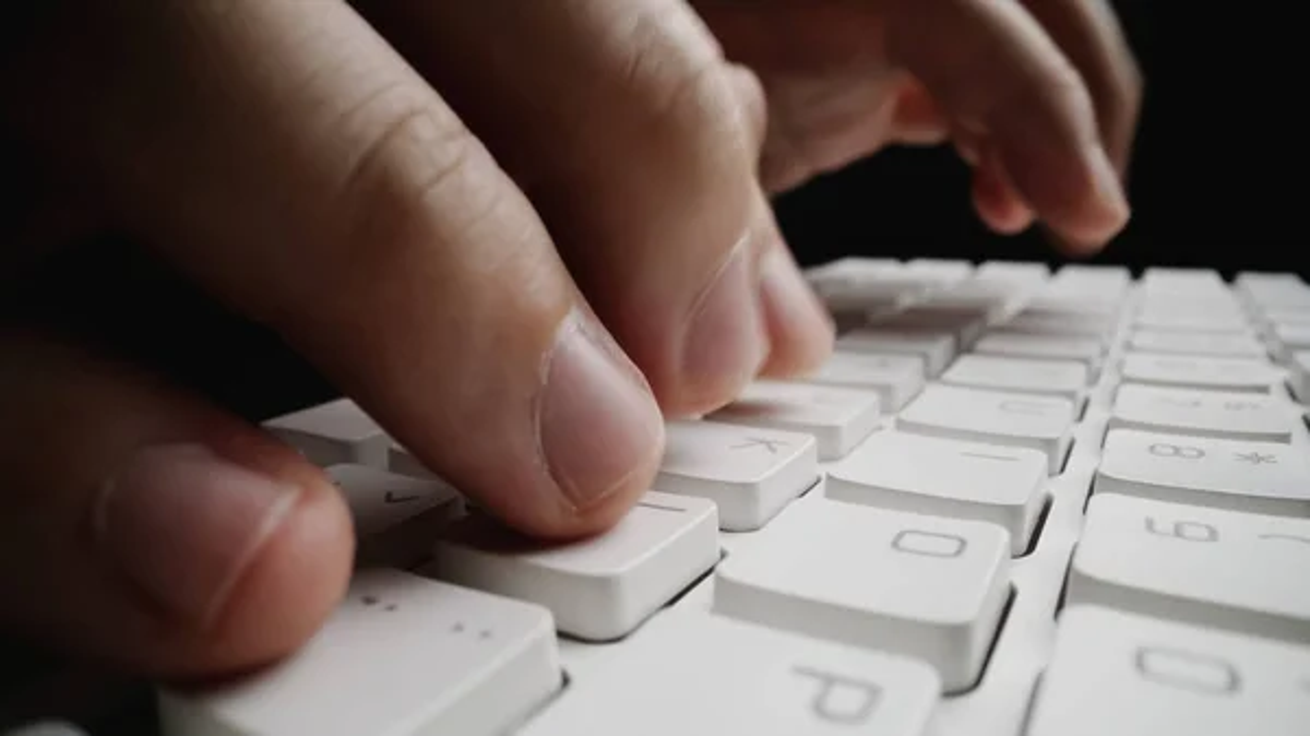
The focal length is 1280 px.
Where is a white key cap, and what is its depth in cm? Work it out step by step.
Pixel: (876, 582)
Endpoints: (723, 562), (1005, 601)
Size in pixels = sqrt((1005 - 723)^2 + (601 - 562)^2) = 285 px
Real size: about 1.5 cm
Depth = focal length * real size / size in pixels = 1280 * 1.5 / 285 = 6.7 cm
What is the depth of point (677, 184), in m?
0.082
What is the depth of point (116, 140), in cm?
6.6
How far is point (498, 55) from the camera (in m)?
0.082
